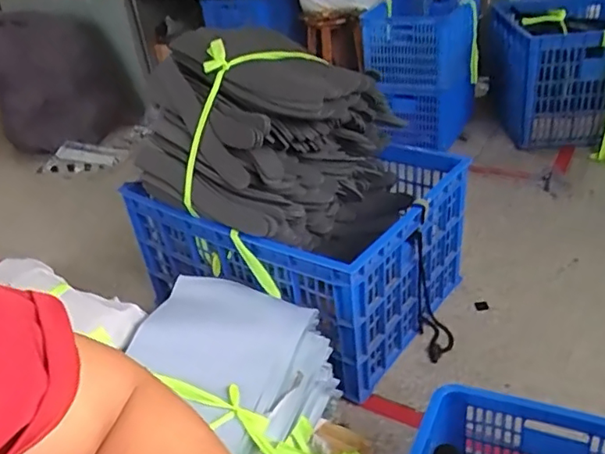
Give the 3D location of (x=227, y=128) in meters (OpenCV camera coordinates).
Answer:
(-0.174, -0.228, 1.301)

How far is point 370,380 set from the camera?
4.595 ft

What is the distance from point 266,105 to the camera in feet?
4.189

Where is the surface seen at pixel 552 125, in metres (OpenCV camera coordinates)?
(1.085, -0.441, 2.442)

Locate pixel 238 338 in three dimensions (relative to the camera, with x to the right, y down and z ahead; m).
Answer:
(-0.146, 0.254, 1.272)

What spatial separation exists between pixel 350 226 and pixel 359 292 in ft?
1.347

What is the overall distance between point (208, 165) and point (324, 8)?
139.9 cm

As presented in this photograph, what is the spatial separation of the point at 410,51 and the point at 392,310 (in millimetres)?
1401

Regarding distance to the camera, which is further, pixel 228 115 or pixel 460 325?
pixel 460 325

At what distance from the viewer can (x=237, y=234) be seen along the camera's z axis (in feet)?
4.298

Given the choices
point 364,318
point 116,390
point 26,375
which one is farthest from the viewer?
point 364,318

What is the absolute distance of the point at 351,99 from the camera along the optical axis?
144.7 cm

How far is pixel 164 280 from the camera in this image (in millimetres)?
1701

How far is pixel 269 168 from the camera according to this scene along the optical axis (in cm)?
125.5

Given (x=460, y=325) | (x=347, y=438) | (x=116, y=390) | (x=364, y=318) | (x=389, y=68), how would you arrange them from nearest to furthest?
(x=116, y=390) < (x=347, y=438) < (x=364, y=318) < (x=460, y=325) < (x=389, y=68)

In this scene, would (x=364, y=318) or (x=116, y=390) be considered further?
(x=364, y=318)

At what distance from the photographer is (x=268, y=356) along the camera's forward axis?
47.69 inches

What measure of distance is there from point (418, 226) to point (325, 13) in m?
1.446

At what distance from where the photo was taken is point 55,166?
106.77 inches

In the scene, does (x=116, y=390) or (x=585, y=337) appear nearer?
(x=116, y=390)

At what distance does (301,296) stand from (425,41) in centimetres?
155.7

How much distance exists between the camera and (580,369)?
1291 mm

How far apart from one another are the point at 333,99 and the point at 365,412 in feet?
2.471
